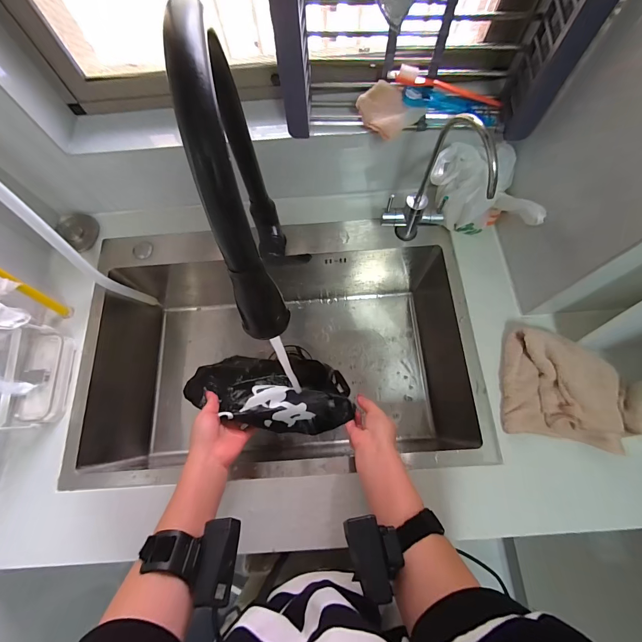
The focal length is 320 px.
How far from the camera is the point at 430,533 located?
1.067 ft

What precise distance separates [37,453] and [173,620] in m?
0.374

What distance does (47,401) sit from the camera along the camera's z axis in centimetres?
49.8

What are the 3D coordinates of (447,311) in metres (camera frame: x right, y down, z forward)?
(0.225, -0.017, 0.574)

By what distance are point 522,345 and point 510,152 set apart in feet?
0.965

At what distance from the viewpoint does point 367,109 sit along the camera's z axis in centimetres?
45.7

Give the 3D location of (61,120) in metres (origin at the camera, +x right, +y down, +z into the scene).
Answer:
(-0.380, -0.295, 0.476)

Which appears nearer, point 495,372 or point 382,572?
point 382,572

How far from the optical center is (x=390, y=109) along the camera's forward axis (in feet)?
1.491

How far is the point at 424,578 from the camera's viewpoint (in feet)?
0.986

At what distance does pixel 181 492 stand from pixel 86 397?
0.917 feet

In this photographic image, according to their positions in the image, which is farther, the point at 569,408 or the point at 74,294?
the point at 74,294

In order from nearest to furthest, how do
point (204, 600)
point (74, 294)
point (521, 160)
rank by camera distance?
point (204, 600), point (521, 160), point (74, 294)

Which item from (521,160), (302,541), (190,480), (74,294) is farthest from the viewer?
(74,294)

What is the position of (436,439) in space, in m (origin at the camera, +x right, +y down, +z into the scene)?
(0.231, 0.237, 0.649)

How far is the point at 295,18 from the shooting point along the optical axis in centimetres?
34.1

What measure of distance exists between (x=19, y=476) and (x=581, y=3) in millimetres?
903

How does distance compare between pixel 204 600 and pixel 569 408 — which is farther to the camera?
pixel 569 408

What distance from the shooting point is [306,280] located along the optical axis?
0.736 meters

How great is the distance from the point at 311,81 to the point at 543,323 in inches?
20.91

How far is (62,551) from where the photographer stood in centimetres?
49.5

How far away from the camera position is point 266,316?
0.992 ft

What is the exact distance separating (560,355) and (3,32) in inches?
32.22
